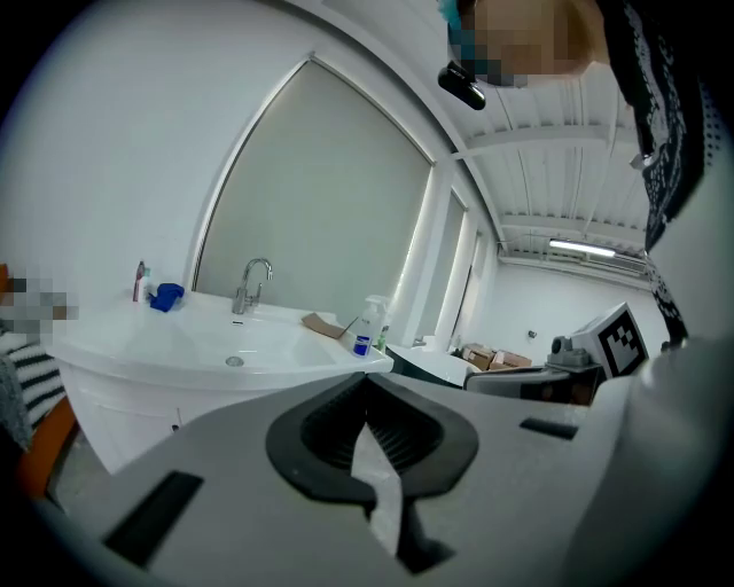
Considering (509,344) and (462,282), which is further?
(509,344)

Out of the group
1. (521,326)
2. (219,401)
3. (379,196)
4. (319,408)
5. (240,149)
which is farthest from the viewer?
(521,326)

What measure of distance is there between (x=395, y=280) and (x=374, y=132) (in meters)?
1.326

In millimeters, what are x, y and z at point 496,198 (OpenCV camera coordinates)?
(2147, -1488, 2233)

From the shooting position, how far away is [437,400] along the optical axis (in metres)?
0.063

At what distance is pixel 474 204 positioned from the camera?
2.187 m

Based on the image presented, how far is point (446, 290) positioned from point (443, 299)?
5.89 inches

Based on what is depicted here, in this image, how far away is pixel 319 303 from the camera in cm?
116.4

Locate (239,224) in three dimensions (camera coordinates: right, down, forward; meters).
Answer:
(-0.653, -0.341, 0.751)

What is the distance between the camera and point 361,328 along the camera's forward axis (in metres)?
0.636

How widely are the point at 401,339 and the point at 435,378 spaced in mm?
740

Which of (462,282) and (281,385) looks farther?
(462,282)

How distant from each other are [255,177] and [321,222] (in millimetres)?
477

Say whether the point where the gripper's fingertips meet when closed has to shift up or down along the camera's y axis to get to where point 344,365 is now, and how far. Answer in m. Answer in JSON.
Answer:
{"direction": "down", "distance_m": 0.175}

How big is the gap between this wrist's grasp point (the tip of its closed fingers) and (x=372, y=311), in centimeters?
52.8

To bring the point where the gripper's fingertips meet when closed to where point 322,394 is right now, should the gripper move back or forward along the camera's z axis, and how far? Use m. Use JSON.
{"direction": "back", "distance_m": 0.038}

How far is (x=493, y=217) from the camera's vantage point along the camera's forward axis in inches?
96.98

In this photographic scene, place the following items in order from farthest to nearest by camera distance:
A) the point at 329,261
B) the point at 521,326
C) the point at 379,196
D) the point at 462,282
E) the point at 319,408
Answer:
the point at 521,326 > the point at 462,282 > the point at 379,196 > the point at 329,261 > the point at 319,408

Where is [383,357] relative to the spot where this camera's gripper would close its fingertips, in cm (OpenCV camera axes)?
(6.5, 21.1, 53.4)

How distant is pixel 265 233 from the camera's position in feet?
2.795

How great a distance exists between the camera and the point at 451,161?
1.588m

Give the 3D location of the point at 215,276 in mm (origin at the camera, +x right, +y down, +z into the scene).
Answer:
(-769, -65, 723)

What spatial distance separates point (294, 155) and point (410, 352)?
1.499 metres

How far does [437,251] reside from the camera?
1.704 metres

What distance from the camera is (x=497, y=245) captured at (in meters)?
3.208

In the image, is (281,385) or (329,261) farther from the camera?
(329,261)

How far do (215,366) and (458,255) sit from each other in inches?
111.75
